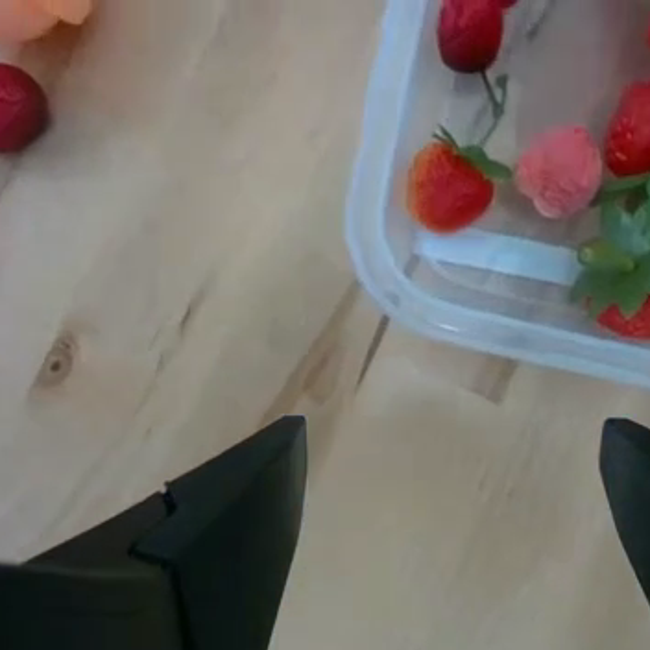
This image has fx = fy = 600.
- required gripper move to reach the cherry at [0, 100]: 12 centimeters left, 6 centimeters up and 8 centimeters forward
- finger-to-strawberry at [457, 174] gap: 9 centimeters
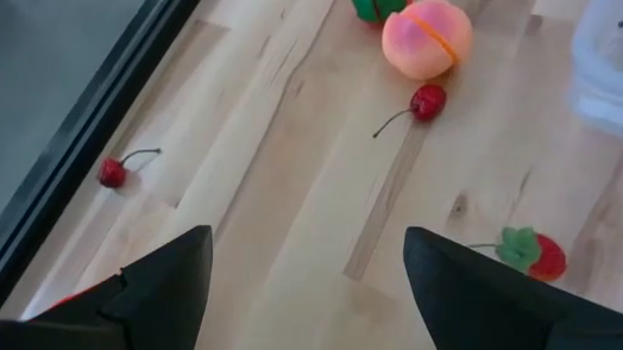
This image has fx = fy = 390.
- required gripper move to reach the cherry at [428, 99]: 9 centimeters right, 2 centimeters up and 16 centimeters forward
